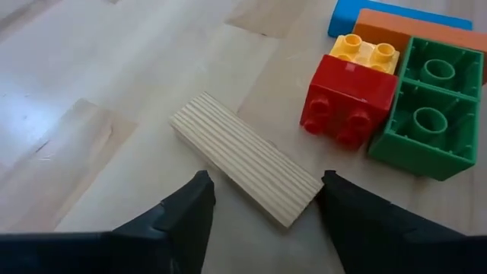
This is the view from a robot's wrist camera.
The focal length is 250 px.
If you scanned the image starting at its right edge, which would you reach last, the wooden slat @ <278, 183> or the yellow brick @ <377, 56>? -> The wooden slat.
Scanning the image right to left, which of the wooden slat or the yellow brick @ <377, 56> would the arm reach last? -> The wooden slat.
